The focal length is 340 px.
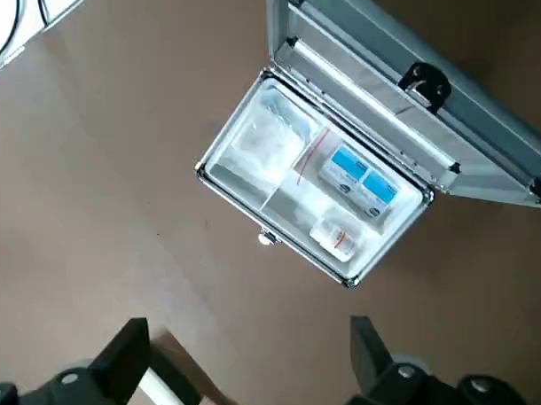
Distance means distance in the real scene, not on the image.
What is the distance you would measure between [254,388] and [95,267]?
35.9cm

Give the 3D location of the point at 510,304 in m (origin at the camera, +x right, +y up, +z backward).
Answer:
(0.381, -0.162, -0.540)

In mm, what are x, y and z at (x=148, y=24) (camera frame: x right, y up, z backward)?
(-179, 263, -501)

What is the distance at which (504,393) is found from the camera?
86 mm

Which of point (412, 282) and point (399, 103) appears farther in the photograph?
point (412, 282)

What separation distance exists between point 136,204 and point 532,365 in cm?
70.3

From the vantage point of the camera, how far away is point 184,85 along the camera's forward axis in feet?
1.693

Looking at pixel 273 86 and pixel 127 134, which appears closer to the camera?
pixel 273 86

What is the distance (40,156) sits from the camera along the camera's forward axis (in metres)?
0.566

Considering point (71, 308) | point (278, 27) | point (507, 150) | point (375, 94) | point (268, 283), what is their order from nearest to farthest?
point (507, 150)
point (278, 27)
point (375, 94)
point (268, 283)
point (71, 308)

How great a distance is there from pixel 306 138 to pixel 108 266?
417 millimetres

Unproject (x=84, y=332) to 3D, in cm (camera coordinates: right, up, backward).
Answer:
(-34.5, -24.2, -63.6)

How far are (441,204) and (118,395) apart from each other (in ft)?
1.677

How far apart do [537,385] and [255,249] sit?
0.519 metres

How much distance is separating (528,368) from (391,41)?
612mm

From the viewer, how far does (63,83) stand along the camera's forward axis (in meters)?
0.534

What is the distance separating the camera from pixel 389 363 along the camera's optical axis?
0.338 ft

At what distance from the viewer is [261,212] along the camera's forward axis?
43.4 cm

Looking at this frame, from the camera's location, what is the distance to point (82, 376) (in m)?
0.102

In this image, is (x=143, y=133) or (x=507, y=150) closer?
(x=507, y=150)

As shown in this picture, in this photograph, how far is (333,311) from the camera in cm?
57.5

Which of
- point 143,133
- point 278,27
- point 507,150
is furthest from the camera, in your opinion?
point 143,133

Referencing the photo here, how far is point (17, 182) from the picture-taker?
58.1 centimetres
